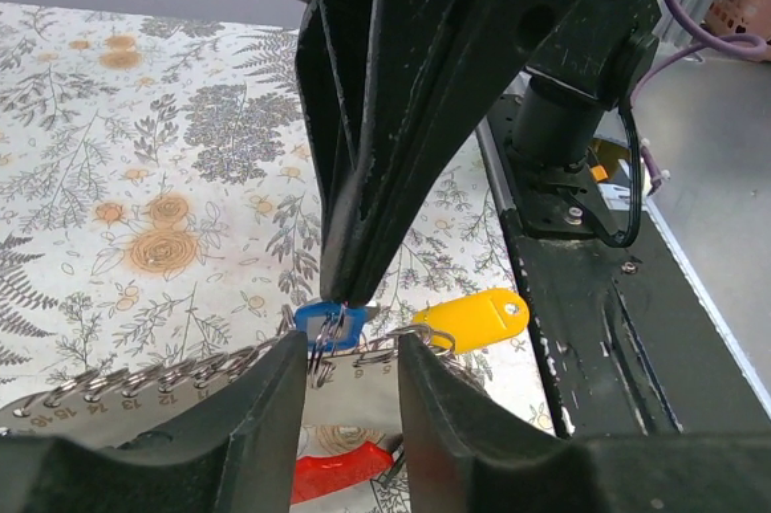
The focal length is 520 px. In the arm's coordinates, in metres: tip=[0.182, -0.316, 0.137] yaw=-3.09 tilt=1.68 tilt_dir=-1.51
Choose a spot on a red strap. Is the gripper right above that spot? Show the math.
Red strap: at (320, 475)
Spot straight below the gripper: (349, 340)
Offset right in the image ≈ -0.007 m
Offset up in the image ≈ -0.002 m
Image right, in the arm's axes = (cos(yaw), sin(yaw)) = (cos(-3.09), sin(-3.09)) = (-0.999, -0.052)
Image up, in the arm's axes = (-sin(yaw), cos(yaw)) = (0.052, -0.999)
Move = offset right * image right + offset up * image up = -0.007 * (-0.999, -0.052) + (-0.002) * (0.052, -0.999) = (0.007, 0.002) m
Goal = tip + move = (0.182, -0.316) + (0.007, 0.002) = (0.189, -0.314) m
Distance to move = sqrt(0.007^2 + 0.002^2) = 0.007 m
Lined up (within 0.02 m)? 0.007 < 0.02, so yes
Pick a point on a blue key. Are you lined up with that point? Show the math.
Blue key: at (316, 316)
Spot straight below the gripper: (349, 340)
Offset right in the image ≈ -0.010 m
Offset up in the image ≈ 0.003 m
Image right, in the arm's axes = (cos(yaw), sin(yaw)) = (cos(-3.09), sin(-3.09)) = (-0.999, -0.052)
Image up, in the arm's axes = (-sin(yaw), cos(yaw)) = (0.052, -0.999)
Move = offset right * image right + offset up * image up = -0.010 * (-0.999, -0.052) + 0.003 * (0.052, -0.999) = (0.010, -0.002) m
Goal = tip + move = (0.182, -0.316) + (0.010, -0.002) = (0.192, -0.318) m
Distance to move = sqrt(0.010^2 + (-0.002)^2) = 0.010 m
Lined up (within 0.02 m)? 0.010 < 0.02, so yes
